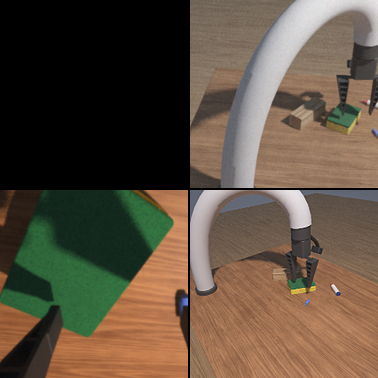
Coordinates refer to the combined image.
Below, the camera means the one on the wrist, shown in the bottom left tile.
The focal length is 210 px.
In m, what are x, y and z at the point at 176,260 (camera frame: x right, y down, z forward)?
(0.064, -0.019, 0.157)

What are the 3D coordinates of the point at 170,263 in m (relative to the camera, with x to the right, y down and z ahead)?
(0.060, -0.016, 0.159)

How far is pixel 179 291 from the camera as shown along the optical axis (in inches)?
6.74

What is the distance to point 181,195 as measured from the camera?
0.13 m

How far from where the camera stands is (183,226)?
143mm

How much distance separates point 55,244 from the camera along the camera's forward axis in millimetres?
126

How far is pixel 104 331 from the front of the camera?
20.2 centimetres

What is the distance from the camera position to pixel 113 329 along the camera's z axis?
20.0 cm

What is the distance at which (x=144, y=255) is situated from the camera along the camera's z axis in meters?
0.12

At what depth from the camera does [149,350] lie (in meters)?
0.21

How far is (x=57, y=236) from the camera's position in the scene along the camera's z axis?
0.406 ft

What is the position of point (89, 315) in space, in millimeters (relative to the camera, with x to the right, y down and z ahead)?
(-3, 23, 153)
